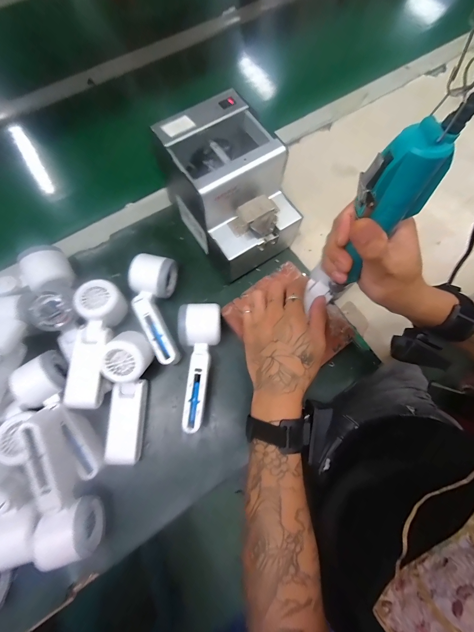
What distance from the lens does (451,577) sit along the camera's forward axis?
212 mm

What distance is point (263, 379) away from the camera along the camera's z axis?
32.0cm

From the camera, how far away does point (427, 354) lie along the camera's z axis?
31.0 cm

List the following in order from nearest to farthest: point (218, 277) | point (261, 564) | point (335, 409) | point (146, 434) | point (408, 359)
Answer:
1. point (261, 564)
2. point (408, 359)
3. point (146, 434)
4. point (218, 277)
5. point (335, 409)

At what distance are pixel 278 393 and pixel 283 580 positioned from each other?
0.555 ft

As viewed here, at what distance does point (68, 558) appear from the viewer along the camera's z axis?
0.928 feet

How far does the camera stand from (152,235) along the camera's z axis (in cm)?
44.8

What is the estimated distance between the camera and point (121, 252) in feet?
1.432

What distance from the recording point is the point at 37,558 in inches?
10.86

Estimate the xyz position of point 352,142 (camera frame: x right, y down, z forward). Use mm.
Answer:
(210, -314, 498)

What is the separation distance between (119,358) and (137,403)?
6.7 centimetres

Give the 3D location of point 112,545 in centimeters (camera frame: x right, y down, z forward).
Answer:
(-14.3, 26.4, 31.6)

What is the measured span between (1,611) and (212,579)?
783 mm

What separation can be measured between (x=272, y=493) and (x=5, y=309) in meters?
0.395

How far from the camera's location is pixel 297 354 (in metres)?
0.303

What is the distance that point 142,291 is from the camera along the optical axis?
0.384 metres

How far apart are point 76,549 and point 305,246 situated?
1.596ft

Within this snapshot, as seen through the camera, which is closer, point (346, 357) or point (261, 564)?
point (261, 564)

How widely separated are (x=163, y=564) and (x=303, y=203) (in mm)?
1041

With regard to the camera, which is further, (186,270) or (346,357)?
(186,270)

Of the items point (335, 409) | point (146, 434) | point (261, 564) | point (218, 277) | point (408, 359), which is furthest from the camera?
point (335, 409)

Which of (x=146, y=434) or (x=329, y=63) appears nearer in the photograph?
(x=146, y=434)

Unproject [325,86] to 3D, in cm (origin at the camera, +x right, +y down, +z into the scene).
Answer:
(36.9, -95.5, 114.4)
